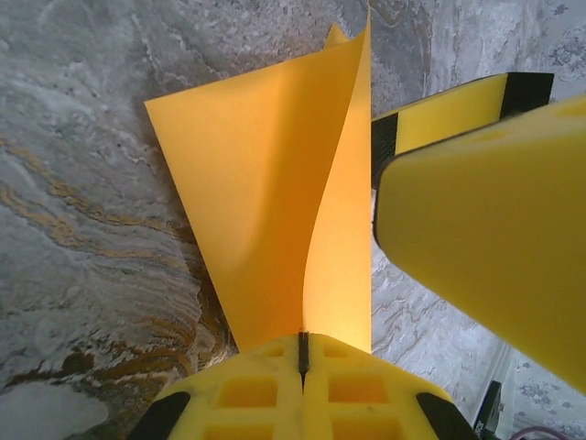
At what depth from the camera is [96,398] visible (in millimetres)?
72

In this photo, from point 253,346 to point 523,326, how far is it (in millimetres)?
72

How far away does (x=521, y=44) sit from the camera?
0.359 metres

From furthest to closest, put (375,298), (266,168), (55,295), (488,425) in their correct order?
(488,425), (375,298), (266,168), (55,295)

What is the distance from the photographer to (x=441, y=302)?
24.6 centimetres

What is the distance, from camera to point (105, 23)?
2.58 inches

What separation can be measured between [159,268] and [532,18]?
0.481 metres

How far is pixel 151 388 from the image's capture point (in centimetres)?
8.1

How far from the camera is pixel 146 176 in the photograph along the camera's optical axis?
0.246 ft

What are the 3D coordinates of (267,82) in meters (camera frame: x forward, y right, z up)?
(0.092, -0.008, 0.035)

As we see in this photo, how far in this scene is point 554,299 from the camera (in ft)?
0.124

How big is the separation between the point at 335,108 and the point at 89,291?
0.074 meters

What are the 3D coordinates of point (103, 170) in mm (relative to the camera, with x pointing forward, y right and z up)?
(68, -37, 9)

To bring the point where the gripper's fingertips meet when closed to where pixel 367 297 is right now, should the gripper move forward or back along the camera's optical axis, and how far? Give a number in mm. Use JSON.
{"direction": "forward", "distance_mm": 20}

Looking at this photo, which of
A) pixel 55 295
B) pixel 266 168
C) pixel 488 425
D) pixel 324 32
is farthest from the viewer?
pixel 488 425

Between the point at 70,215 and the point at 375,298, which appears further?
the point at 375,298

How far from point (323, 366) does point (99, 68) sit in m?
0.071

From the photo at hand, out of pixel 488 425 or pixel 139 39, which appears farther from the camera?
pixel 488 425

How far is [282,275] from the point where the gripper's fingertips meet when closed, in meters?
0.021

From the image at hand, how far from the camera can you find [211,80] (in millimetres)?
84

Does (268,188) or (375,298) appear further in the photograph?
(375,298)

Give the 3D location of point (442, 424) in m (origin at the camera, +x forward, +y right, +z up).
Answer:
(0.053, 0.022, -0.030)

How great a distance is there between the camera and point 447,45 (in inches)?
7.84

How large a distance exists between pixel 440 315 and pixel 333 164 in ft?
0.642

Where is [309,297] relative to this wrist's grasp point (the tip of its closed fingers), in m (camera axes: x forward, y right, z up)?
(0.003, 0.002, 0.015)

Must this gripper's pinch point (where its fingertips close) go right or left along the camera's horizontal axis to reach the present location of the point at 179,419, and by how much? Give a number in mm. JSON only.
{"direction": "left", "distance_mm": 20}

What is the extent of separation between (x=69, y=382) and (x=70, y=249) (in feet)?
0.084
